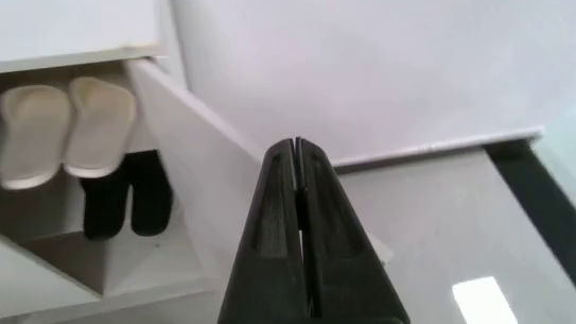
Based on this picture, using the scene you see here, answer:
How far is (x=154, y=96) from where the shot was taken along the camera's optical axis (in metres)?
0.315

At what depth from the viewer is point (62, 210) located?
2.226ft

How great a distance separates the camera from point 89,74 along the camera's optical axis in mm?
526

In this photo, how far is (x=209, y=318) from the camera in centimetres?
98.9

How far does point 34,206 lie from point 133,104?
1.236 feet

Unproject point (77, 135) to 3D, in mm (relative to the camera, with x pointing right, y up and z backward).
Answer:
(-303, 38, -483)

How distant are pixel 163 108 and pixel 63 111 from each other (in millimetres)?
279

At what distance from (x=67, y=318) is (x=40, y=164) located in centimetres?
73.0

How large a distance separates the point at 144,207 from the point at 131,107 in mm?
233

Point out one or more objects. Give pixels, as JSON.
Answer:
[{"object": "floor", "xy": [484, 305]}]

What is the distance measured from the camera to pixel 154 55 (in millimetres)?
312

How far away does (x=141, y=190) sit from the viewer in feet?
2.215

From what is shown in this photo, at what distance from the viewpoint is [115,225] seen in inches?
25.11

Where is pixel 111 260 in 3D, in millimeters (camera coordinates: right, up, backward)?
(-475, -266, -901)

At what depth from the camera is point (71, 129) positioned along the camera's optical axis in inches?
19.59
